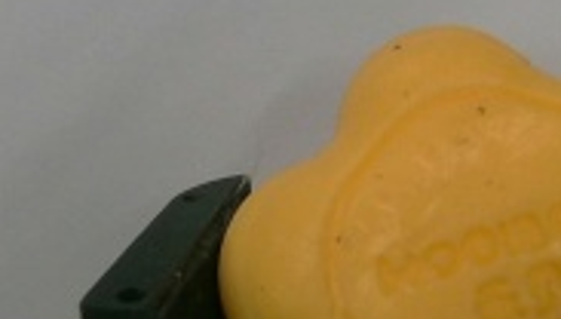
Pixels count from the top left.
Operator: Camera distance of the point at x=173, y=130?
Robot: 12.1 centimeters.
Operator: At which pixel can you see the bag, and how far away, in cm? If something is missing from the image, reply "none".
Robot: none
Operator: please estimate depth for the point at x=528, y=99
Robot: 6.8 centimeters.
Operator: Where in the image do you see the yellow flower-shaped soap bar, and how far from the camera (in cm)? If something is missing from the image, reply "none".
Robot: x=513, y=308, 6.2 centimeters
